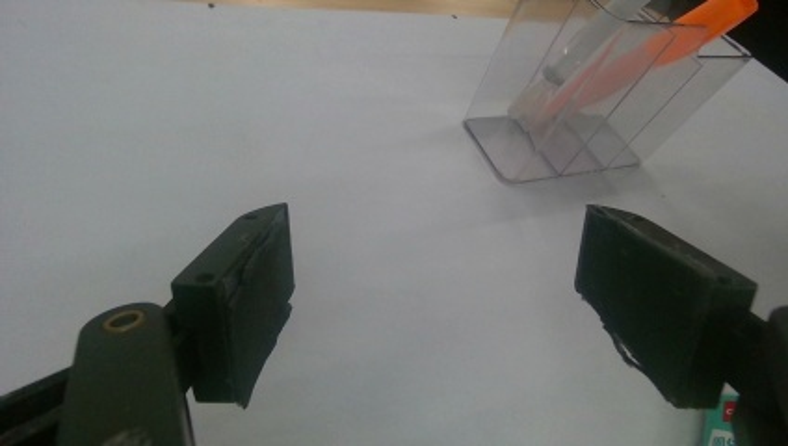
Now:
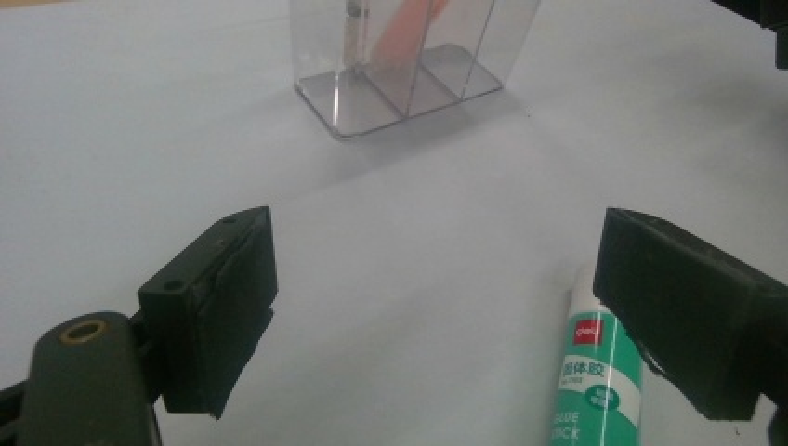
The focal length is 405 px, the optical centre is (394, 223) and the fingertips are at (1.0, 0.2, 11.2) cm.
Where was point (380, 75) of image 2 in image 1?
[537, 130]
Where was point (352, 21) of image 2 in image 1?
[542, 83]
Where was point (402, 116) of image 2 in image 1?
[556, 173]
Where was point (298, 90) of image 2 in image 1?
[467, 128]
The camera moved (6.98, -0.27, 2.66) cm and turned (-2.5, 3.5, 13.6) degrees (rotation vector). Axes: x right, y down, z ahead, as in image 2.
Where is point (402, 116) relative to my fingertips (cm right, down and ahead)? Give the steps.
Match in image 1: (556, 173)
Lens distortion: small
Without the rotation = (556, 173) rotated by (2.5, -3.5, -13.6) degrees = (511, 123)
Disparity in x = 511 − 402 = 109 px
Pixels from centre = 511 − 394 = 117 px
Depth = (focal length × move right − pixels from centre × move ahead) / disparity = (405 × 6.98 − 117 × 2.66) / 109 = (2826.9 − 311.22) / 109 = 2515.68 / 109 = 23.1 cm
Right of the camera = (x − centre x) × depth / focal length = (402 − 394) × 23.1 / 405 = 0.5 cm
Down from the camera = (y − centre y) × depth / focal length = (116 − 223) × 23.1 / 405 = -6.1 cm
From the fingertips = (right, down, depth) − fingertips = (0.5, -6.1, 23.1) − (1.0, 0.2, 11.2) = (-0.5, -6.3, 11.9) cm
Would the fingertips close on that exact spot? no
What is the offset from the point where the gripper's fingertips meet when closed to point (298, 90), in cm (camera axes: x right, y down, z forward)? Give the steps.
Match in image 1: (467, 128)
Lens distortion: small
Without the rotation = (467, 128) rotated by (2.5, -3.5, -13.6) degrees = (416, 98)
Disparity in x = 416 − 298 = 118 px
Pixels from centre = 416 − 394 = 22 px
Depth = (focal length × move right − pixels from centre × move ahead) / disparity = (405 × 6.98 − 22 × 2.66) / 118 = (2826.9 − 58.52) / 118 = 2768.38 / 118 = 23.5 cm
Right of the camera = (x − centre x) × depth / focal length = (298 − 394) × 23.5 / 405 = -5.6 cm
Down from the camera = (y − centre y) × depth / focal length = (90 − 223) × 23.5 / 405 = -7.7 cm
From the fingertips = (right, down, depth) − fingertips = (-5.6, -7.7, 23.5) − (1.0, 0.2, 11.2) = (-6.6, -7.9, 12.3) cm
Would the fingertips close on that exact spot? no
